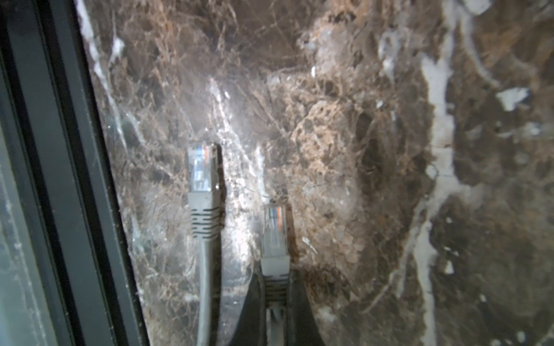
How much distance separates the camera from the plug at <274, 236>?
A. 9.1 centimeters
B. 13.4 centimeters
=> A
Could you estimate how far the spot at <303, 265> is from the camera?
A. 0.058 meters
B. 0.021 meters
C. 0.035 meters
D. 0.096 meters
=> D
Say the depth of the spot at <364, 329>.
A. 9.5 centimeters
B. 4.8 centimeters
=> A
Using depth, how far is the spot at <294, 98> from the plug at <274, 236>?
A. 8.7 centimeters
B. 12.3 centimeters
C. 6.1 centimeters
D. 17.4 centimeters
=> C
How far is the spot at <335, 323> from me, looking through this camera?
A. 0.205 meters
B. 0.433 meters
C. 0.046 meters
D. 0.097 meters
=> D
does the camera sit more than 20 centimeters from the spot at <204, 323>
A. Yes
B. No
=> B
